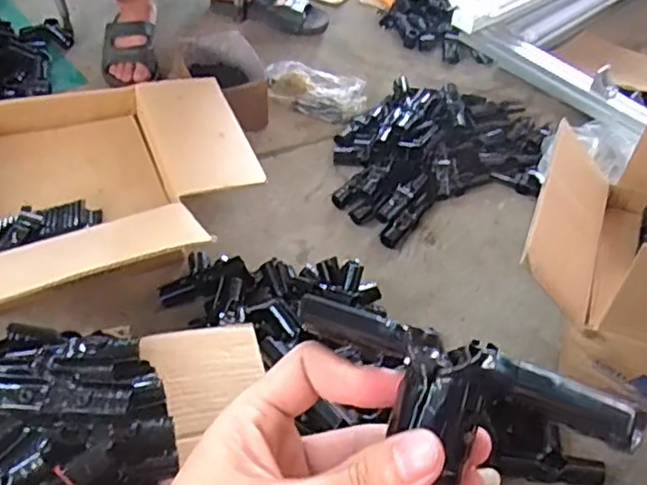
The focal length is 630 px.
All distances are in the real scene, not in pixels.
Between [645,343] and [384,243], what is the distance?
1.342ft

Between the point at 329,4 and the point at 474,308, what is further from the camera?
the point at 329,4

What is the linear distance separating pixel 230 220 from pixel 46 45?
0.610 meters

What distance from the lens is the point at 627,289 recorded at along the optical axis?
770mm

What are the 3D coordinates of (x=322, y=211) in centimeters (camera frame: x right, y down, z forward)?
(-0.2, -5.4, 108.8)

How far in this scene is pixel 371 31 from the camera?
1521 mm

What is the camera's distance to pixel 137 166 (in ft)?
3.197

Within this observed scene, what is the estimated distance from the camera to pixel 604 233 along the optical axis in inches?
38.78

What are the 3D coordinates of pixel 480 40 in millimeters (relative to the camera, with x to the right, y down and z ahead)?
(320, -411, 1278)

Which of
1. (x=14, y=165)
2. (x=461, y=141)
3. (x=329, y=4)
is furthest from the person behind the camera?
(x=329, y=4)

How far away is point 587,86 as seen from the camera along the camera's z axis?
1166 mm

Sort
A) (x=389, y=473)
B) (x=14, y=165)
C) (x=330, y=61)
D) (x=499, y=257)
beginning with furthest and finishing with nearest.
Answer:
(x=330, y=61) → (x=499, y=257) → (x=14, y=165) → (x=389, y=473)

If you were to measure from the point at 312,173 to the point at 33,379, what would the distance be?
2.208 ft

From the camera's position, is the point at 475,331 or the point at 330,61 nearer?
the point at 475,331

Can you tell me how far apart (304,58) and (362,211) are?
0.535 m

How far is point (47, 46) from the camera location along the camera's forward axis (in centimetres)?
129.2

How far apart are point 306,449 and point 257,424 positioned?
0.027 metres

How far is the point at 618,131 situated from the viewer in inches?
45.06

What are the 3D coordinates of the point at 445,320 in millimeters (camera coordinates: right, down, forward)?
(187, 120, 960)

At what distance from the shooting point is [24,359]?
2.047 ft

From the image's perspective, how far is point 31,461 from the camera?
1.728 ft

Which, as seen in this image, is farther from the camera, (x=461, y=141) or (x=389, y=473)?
(x=461, y=141)

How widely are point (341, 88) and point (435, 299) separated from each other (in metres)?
0.531
